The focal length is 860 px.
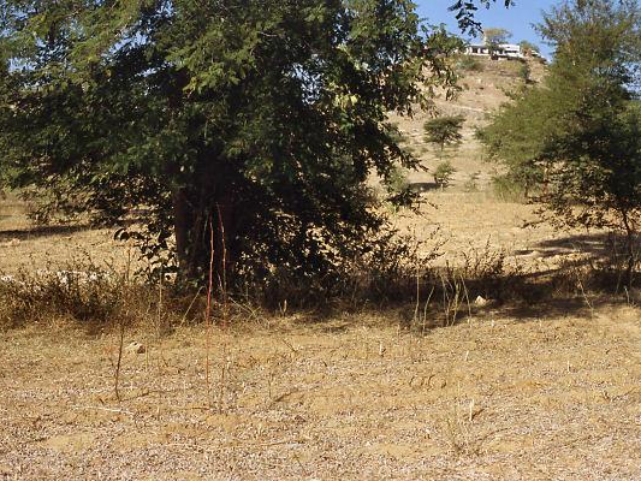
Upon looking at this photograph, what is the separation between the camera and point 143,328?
759cm

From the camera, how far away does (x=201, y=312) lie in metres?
7.99

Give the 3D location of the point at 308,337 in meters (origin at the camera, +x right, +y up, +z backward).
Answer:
(-0.10, -0.84, -7.46)

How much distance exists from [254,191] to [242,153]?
934mm

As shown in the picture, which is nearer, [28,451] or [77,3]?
[28,451]

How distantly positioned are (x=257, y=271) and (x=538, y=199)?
3.72 meters

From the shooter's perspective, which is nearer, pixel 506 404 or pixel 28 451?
pixel 28 451

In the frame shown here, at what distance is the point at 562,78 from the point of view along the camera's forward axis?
70.8 feet

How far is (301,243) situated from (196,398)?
3516 millimetres

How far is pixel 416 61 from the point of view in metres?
7.09

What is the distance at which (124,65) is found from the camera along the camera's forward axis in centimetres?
760

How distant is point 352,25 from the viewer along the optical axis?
22.7ft

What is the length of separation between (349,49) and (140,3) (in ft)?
5.51

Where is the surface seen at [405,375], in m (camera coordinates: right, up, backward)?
(0.61, -0.96, -6.12)

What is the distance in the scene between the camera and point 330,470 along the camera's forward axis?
433 centimetres

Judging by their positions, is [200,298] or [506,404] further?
[200,298]

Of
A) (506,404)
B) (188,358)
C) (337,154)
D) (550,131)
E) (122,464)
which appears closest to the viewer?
(122,464)

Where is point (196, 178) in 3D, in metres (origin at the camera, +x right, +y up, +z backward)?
(-1.17, 0.58, -8.13)

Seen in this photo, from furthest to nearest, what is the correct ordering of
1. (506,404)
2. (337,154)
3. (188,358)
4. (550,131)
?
1. (550,131)
2. (337,154)
3. (188,358)
4. (506,404)

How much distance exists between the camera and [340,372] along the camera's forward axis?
6.25 meters

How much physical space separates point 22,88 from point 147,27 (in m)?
1.30

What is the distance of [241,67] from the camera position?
655 cm

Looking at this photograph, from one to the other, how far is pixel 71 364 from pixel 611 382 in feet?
12.9
